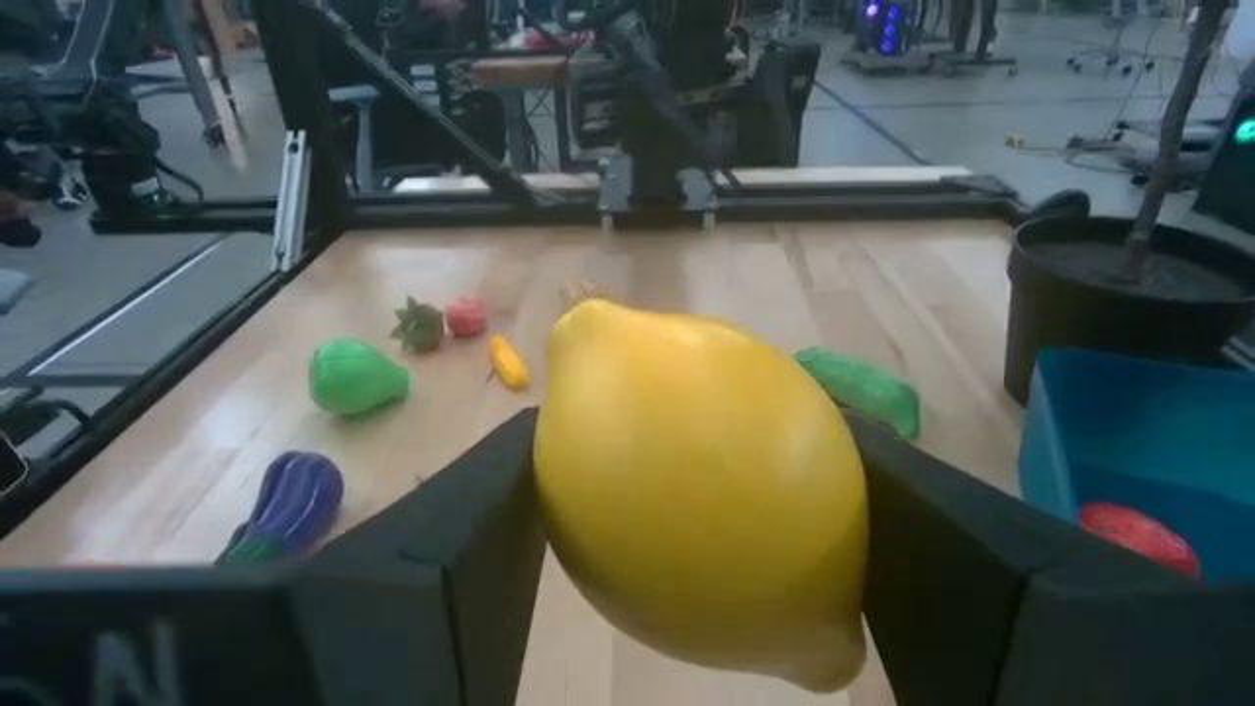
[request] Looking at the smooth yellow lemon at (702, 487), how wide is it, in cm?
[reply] 4.3 cm
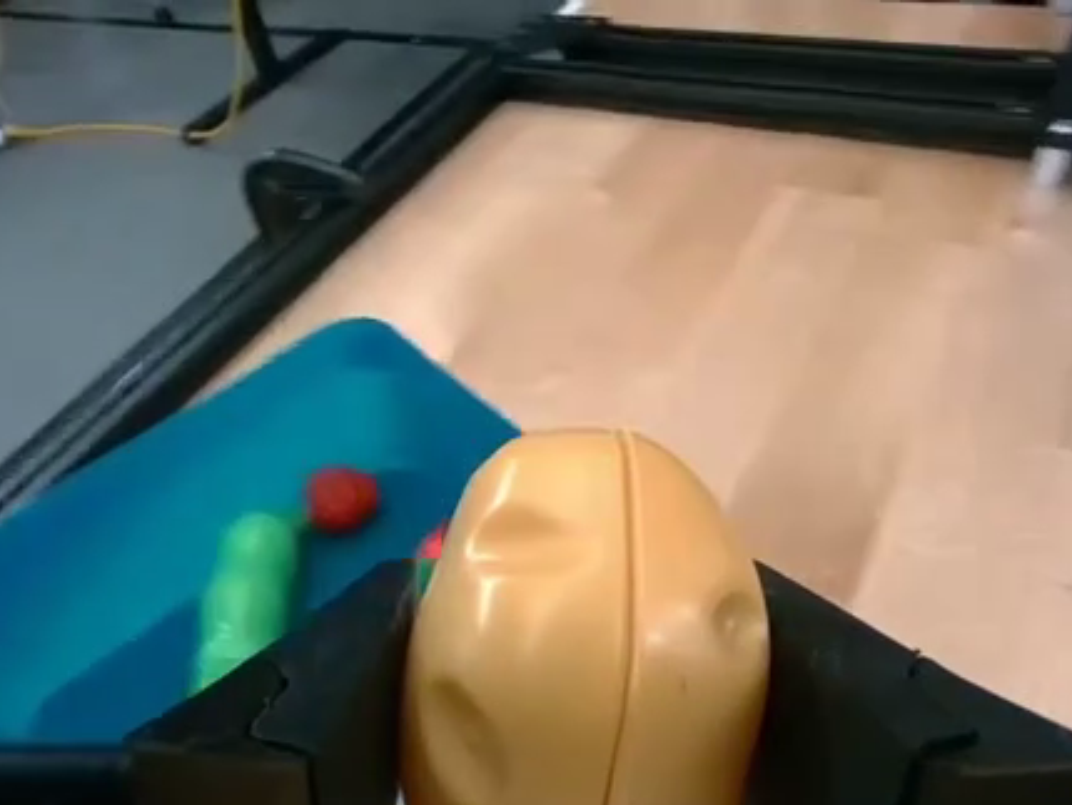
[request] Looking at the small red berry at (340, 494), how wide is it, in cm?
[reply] 2.5 cm
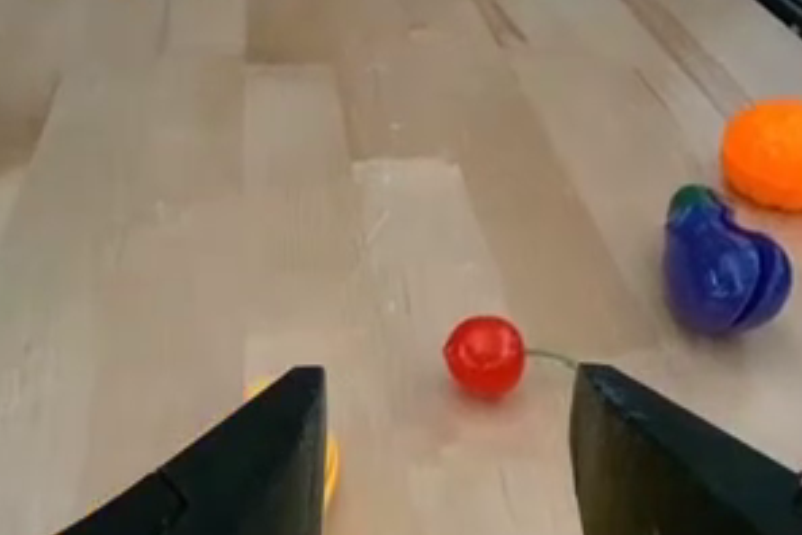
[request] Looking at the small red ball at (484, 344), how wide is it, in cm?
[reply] 2.4 cm
